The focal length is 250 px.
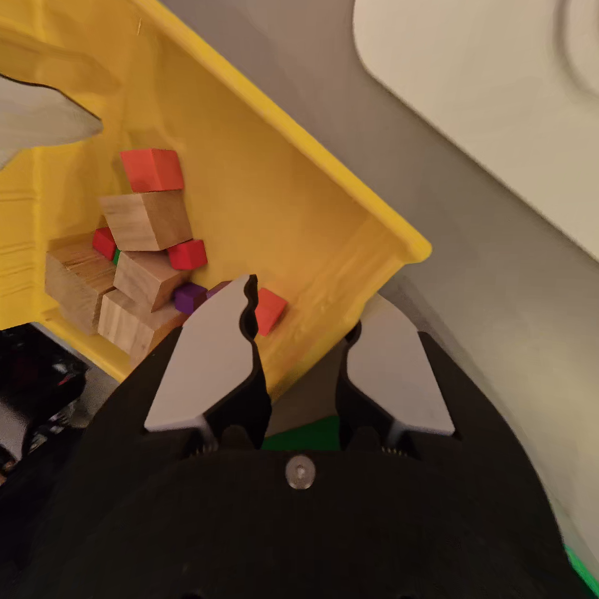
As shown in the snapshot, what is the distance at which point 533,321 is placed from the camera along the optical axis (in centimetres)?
16.5

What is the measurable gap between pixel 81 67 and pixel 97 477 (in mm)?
214

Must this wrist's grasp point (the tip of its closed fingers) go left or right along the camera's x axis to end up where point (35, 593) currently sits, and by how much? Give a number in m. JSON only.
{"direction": "left", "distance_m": 0.041}

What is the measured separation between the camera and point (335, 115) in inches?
5.88

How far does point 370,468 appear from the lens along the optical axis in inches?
1.96

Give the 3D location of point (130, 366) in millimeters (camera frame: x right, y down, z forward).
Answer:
(-150, 60, 224)

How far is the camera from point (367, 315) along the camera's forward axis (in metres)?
0.10

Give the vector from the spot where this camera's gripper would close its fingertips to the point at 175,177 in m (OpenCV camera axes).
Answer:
(-0.091, -0.079, 0.040)

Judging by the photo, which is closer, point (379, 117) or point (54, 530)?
point (54, 530)

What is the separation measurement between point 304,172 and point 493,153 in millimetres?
105

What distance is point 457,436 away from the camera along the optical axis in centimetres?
6.0

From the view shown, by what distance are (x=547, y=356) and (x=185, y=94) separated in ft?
0.98

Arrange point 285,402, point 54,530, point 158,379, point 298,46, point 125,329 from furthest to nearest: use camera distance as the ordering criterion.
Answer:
point 285,402 → point 125,329 → point 298,46 → point 158,379 → point 54,530

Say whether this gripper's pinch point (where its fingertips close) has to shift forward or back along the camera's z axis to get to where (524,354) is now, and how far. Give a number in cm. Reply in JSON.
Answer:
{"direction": "forward", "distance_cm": 3.2}

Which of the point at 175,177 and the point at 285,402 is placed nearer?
the point at 175,177

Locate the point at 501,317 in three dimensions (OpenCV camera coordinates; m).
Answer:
(0.136, 0.012, 0.169)

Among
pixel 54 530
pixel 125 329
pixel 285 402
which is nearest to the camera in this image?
pixel 54 530

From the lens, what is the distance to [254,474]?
1.92 inches

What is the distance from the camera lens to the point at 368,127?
14.7 centimetres

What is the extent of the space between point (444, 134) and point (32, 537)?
2.042ft

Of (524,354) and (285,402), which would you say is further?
(285,402)

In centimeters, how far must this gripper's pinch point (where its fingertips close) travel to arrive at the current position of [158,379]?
8.9

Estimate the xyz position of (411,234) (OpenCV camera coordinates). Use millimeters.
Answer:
(35, -20, 78)

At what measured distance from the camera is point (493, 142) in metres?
0.13

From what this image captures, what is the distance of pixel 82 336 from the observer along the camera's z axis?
23.1 cm

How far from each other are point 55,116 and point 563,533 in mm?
484

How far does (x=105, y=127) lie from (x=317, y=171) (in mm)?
156
